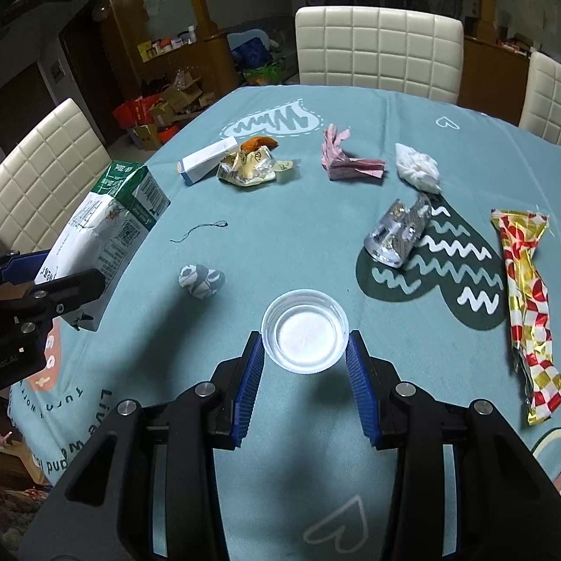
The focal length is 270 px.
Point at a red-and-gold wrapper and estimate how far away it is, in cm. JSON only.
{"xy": [521, 230], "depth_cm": 19.7}
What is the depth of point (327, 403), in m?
0.164
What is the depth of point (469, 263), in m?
0.207
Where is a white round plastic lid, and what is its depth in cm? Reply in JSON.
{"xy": [303, 324], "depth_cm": 13.4}
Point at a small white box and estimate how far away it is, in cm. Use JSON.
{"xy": [197, 164], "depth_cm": 29.4}
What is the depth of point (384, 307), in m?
0.196
